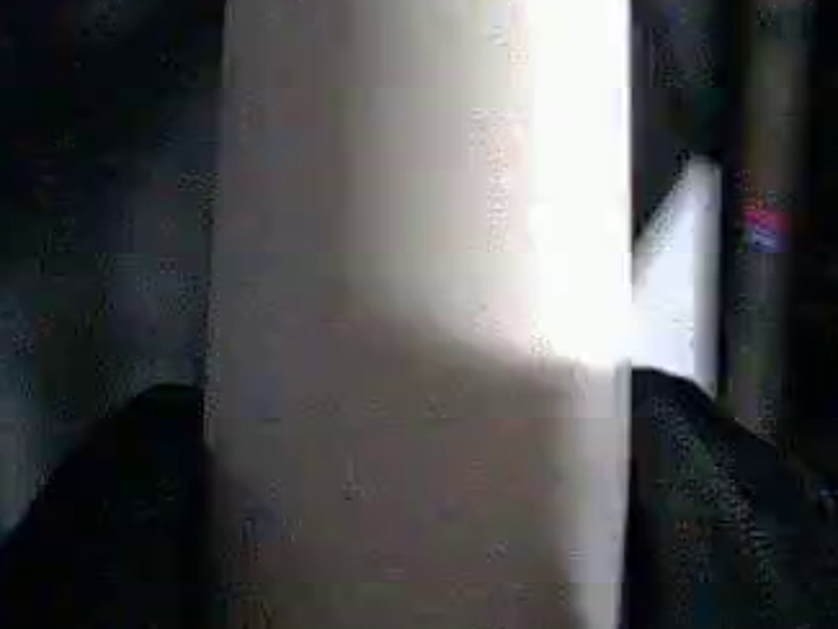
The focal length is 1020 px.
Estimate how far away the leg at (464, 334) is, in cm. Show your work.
Real size ≈ 3.7 cm
Edge pixels: (212, 334), (627, 335)
Size in pixels = sqrt((627 - 212)^2 + (335 - 334)^2) = 415 px
Distance from the camera = focal length * real size / size in pixels = 1020 * 3.7 / 415 = 9.1 cm
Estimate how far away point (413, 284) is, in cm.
8.3
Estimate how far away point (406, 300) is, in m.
0.08
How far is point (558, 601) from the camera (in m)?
0.08
